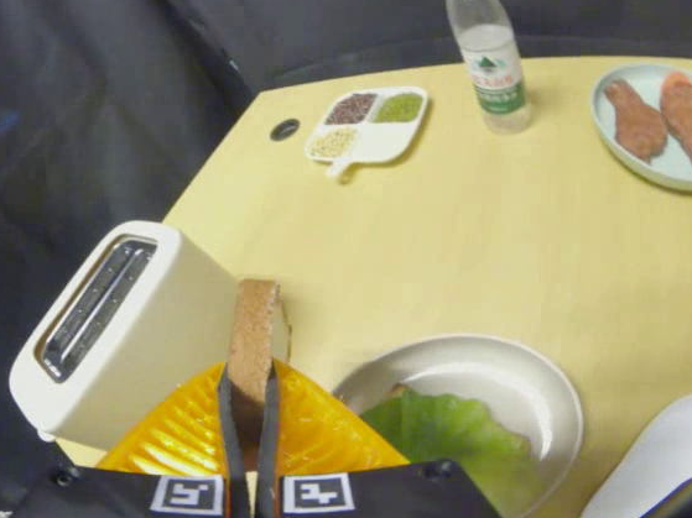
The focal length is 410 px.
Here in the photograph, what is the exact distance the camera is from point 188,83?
0.768m

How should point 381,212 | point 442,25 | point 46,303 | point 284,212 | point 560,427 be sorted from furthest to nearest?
point 46,303, point 442,25, point 284,212, point 381,212, point 560,427

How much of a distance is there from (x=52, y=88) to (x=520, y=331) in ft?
2.911

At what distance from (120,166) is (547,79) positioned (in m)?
0.823

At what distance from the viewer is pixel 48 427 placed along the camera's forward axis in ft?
0.634

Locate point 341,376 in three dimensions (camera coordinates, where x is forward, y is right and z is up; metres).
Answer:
(0.334, 0.000, -0.115)

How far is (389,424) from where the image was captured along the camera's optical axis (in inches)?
10.67

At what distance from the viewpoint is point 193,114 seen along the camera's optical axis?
2.648 feet

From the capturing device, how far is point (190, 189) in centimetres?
62.2

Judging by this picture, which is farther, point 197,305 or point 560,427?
point 197,305

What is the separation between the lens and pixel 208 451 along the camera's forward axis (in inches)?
3.33

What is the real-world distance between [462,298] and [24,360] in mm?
354

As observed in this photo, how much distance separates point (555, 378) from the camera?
25.4 centimetres

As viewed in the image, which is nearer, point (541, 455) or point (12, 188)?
point (541, 455)

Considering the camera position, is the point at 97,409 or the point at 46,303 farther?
the point at 46,303

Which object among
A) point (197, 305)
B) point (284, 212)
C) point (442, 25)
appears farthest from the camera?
point (442, 25)

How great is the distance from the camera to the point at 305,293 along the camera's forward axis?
1.324 ft

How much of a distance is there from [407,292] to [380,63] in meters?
0.570

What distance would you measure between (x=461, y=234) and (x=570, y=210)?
0.112 m

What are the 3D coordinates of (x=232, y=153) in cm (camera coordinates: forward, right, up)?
(63.9, -18.8, 20.2)

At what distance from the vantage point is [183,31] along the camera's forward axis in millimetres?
705

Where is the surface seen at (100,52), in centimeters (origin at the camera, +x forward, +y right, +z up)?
(62.3, -49.1, 49.0)

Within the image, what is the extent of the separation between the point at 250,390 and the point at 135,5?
895 mm
